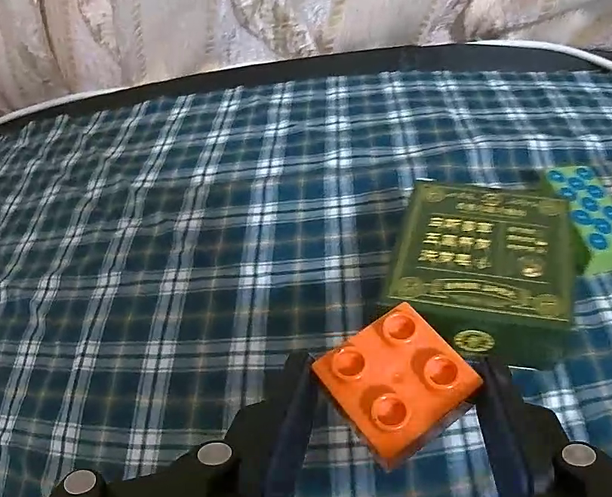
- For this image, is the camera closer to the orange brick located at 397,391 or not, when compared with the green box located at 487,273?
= Yep
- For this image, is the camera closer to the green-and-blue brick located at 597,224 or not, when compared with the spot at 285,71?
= Yep
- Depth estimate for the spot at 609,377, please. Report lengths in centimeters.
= 14.2
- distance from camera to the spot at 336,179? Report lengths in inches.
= 9.4
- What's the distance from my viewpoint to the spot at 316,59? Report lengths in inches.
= 13.6
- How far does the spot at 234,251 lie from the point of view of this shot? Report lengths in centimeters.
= 21.7
